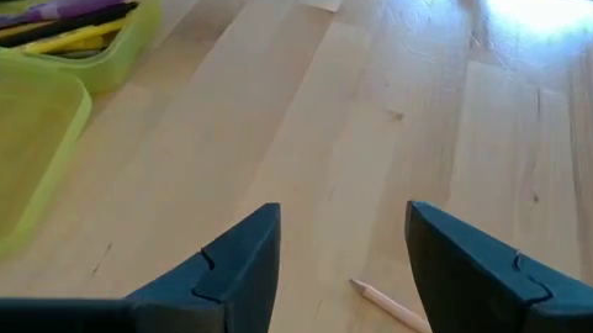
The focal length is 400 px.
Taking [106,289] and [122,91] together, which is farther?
[122,91]

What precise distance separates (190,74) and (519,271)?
0.337 m

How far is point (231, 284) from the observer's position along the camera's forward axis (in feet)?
0.205

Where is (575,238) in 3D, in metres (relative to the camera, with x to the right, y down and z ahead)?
(0.204, 0.053, 0.292)

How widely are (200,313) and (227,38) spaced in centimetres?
37.4

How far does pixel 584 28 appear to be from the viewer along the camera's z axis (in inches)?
16.91

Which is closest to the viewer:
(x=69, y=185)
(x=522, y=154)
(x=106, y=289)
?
(x=106, y=289)

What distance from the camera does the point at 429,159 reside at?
322 mm

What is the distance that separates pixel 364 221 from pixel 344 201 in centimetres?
2.0

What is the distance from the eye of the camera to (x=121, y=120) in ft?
1.067

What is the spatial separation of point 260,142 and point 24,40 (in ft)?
0.745

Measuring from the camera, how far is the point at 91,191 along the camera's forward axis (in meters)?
0.288

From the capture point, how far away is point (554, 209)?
304 millimetres

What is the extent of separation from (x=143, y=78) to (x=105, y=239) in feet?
0.499

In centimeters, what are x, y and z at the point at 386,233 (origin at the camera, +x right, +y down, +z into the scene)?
(6.4, 4.7, 28.6)

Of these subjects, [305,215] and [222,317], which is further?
[305,215]

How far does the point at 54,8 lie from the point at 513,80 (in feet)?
1.405

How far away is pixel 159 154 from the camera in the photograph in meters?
0.310

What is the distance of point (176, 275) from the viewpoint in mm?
65

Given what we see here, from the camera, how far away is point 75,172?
0.296 m

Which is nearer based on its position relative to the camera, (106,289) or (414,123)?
(106,289)

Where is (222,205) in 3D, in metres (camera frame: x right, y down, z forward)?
(-0.053, 0.028, 0.290)

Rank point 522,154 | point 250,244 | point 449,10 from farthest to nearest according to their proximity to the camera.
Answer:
point 449,10, point 522,154, point 250,244
